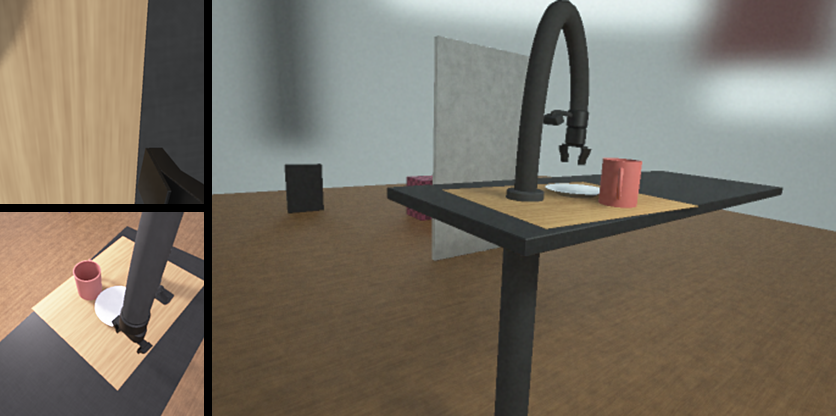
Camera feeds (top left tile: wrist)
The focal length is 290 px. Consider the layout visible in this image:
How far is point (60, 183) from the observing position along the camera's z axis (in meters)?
0.222

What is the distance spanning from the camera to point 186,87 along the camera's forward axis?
205 millimetres

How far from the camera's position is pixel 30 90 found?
0.185 m

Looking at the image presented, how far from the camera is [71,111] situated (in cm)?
19.7

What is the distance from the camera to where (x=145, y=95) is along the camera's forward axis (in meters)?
0.202

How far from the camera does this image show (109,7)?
0.567ft

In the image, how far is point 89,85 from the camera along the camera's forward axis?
19.1 cm

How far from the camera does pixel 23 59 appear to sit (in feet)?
0.575
